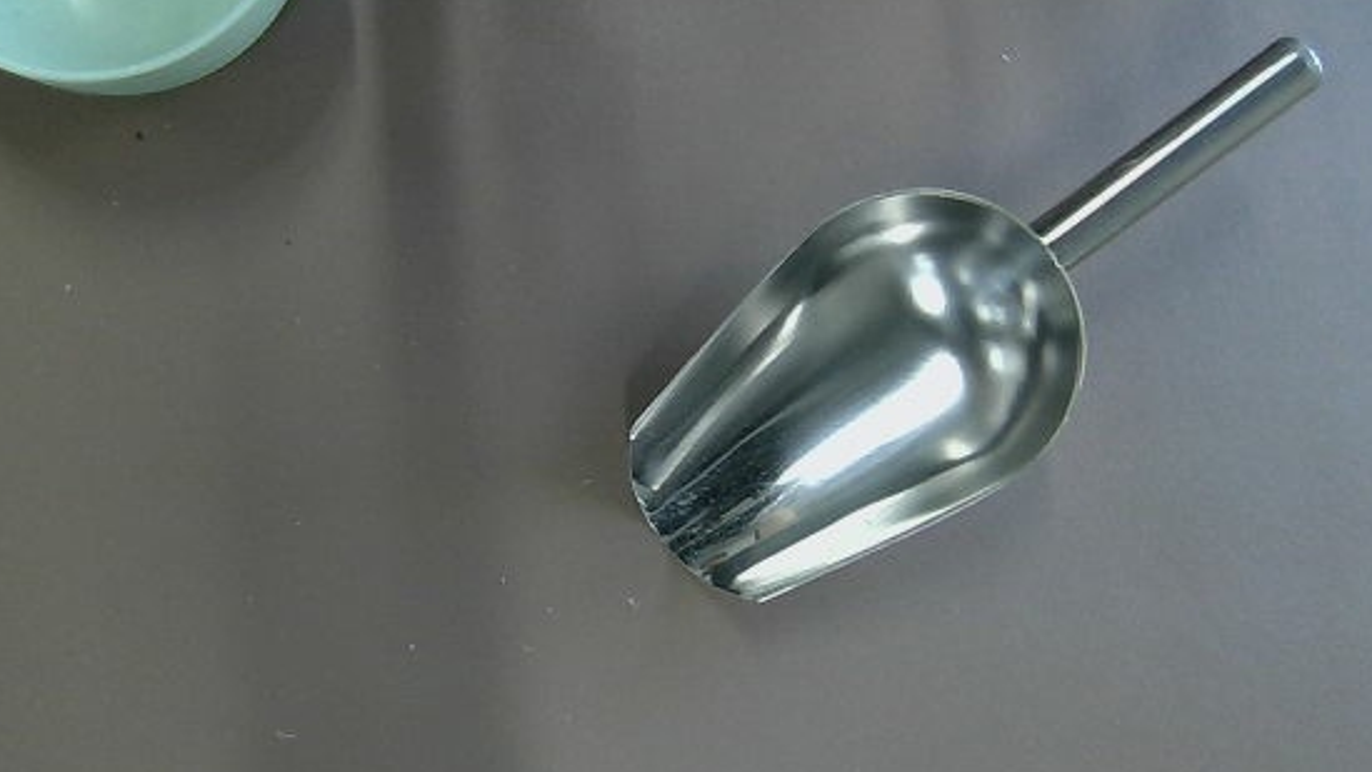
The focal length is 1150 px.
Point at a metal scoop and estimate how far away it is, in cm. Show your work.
Pixel: (903, 363)
Edge pixels: (891, 194), (1076, 390)
Size in pixels = √((1076 - 891)² + (390 - 194)²) = 270 px
Actual size ≈ 8.2 cm
Depth = focal length × actual size / size in pixels = 1150 × 8.2 / 270 = 34.9 cm
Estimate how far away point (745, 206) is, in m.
0.396
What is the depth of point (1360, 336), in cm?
38.6
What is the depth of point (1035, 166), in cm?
39.4
